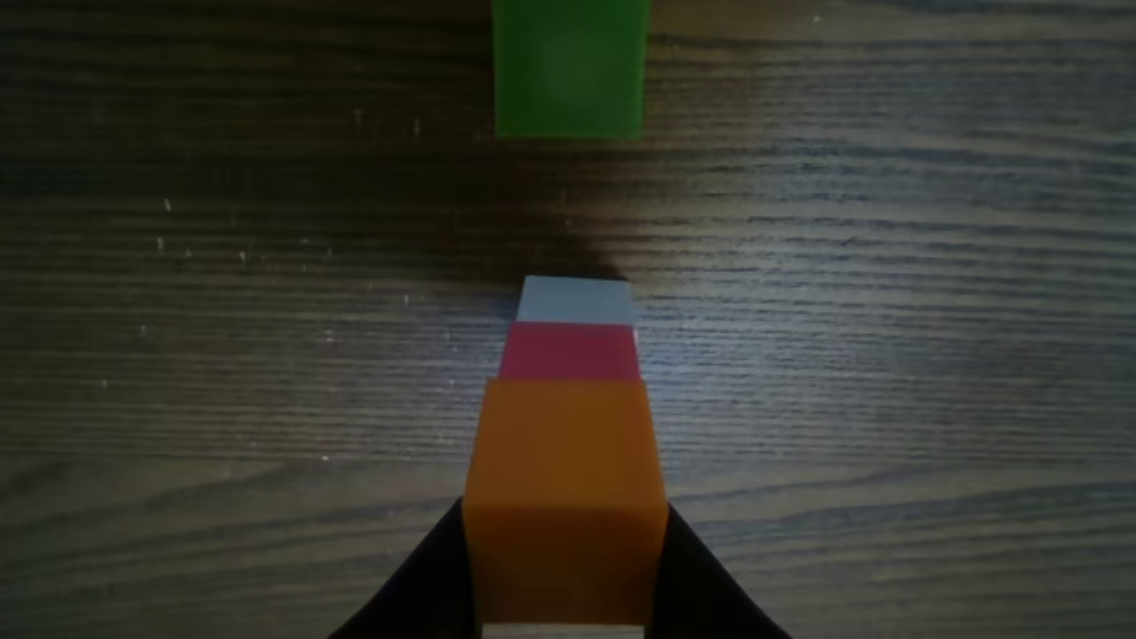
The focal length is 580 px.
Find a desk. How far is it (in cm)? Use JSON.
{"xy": [923, 355], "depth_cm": 15.0}
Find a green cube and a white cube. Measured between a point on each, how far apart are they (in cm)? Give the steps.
Green cube: at (568, 71), depth ≈ 9.9 cm
White cube: at (577, 304), depth ≈ 12.8 cm
Difference across the image ≈ 4.0 cm
Depth difference = 12.8 - 9.9 = 2.9 cm
Straight-line distance = sqrt(difference across the image^2 + depth difference^2) = sqrt(4.0^2 + 2.9^2) = 4.9 cm
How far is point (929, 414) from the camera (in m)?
0.16
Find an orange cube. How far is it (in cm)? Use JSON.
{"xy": [567, 480], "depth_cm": 8.0}
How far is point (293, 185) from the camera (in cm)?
13.4
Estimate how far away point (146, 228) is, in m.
0.14
